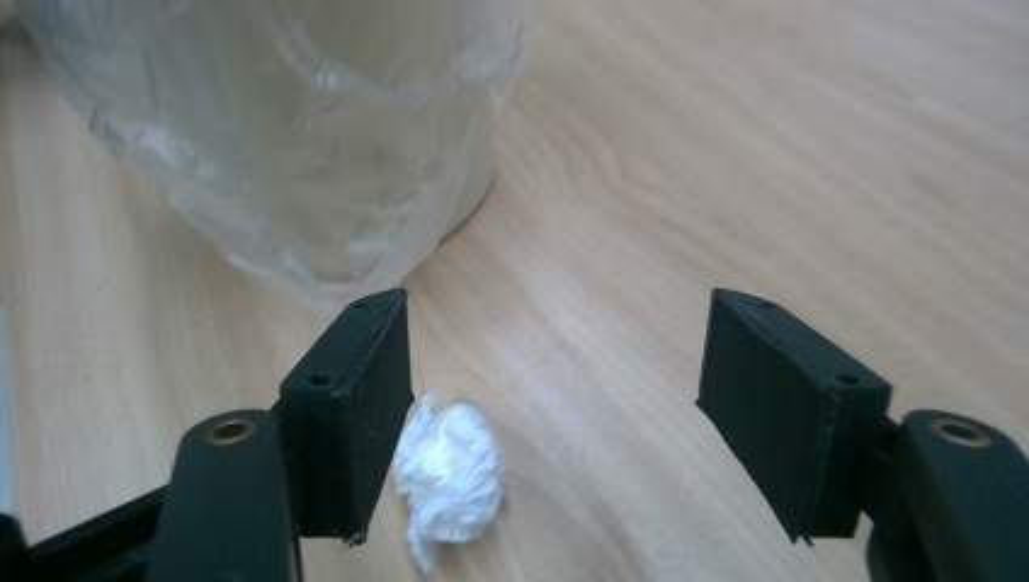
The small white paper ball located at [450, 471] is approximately 3.2 cm in width.
